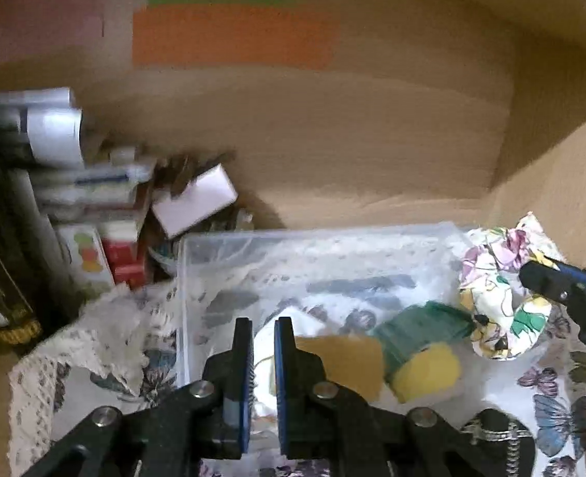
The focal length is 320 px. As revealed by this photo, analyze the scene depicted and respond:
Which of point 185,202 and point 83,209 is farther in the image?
point 185,202

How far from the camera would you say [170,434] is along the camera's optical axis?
58 mm

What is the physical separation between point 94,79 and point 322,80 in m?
0.24

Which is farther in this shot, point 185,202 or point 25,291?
point 185,202

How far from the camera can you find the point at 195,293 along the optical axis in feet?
0.89

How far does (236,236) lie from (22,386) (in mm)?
206

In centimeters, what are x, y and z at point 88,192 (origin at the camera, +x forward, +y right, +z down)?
(19.4, -14.7, -3.5)

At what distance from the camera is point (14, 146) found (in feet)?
0.48

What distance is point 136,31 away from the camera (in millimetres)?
230

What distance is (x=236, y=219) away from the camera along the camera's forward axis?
318 millimetres

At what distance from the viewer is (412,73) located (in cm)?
33.2

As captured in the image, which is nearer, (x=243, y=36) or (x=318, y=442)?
(x=318, y=442)

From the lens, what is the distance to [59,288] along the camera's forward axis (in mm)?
205

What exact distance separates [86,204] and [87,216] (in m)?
0.01

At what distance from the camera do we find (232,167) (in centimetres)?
34.2

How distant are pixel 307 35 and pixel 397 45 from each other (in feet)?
0.36

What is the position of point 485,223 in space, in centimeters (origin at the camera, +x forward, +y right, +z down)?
(48.4, 33.8, -2.8)

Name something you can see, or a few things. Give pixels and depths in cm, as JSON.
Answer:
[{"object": "scrunchie", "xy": [500, 296], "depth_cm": 17.4}, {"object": "tan sponge", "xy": [348, 361], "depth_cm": 17.1}, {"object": "yellow-green sponge", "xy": [423, 353], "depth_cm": 18.3}]
